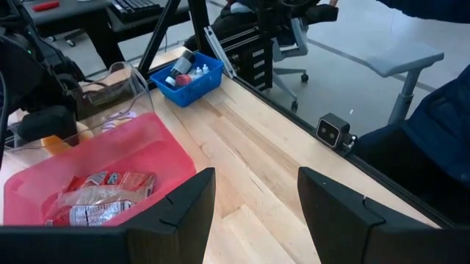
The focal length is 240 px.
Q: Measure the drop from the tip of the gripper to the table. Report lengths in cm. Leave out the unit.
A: 25.1
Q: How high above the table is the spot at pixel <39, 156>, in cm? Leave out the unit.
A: 7.7
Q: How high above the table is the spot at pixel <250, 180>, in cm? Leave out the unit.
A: 0.0
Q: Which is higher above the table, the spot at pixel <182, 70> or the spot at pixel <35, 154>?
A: spot at pixel <35, 154>
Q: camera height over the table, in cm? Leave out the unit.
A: 34.4
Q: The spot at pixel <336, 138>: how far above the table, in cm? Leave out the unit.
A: 3.2
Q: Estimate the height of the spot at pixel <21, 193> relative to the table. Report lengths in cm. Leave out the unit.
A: 4.5
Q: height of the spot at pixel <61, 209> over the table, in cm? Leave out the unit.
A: 3.3
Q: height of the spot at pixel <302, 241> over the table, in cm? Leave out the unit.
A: 0.0
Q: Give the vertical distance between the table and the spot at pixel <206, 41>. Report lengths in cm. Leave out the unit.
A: 6.7
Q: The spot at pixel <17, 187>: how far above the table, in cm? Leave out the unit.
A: 5.5
